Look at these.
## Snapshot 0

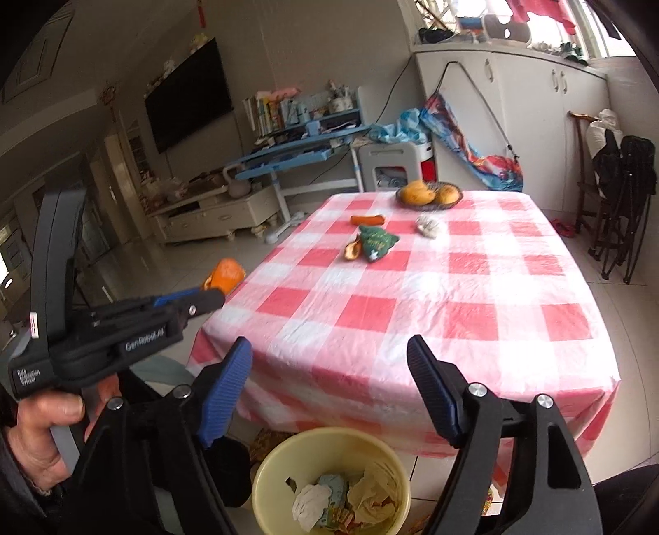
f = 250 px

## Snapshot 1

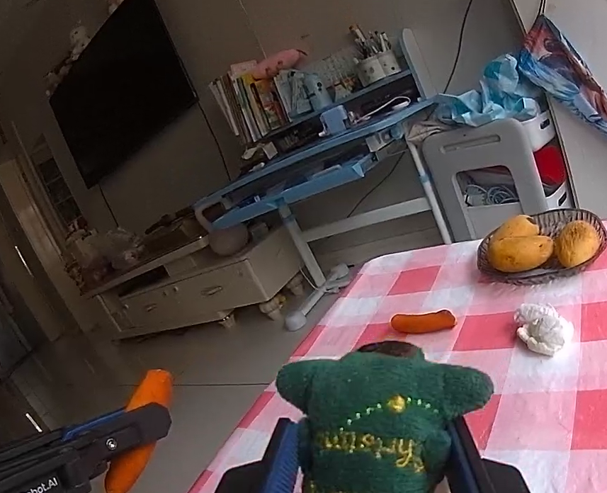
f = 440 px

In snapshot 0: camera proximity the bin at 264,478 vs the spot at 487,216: the bin at 264,478
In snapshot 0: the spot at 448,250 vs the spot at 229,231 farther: the spot at 229,231
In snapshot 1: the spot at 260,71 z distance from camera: 162 centimeters
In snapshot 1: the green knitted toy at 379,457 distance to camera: 9 centimeters
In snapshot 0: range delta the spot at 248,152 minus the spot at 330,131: 53 centimeters
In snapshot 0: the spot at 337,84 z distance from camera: 126 centimeters
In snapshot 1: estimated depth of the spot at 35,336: 441 centimeters
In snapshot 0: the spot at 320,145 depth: 111 centimeters
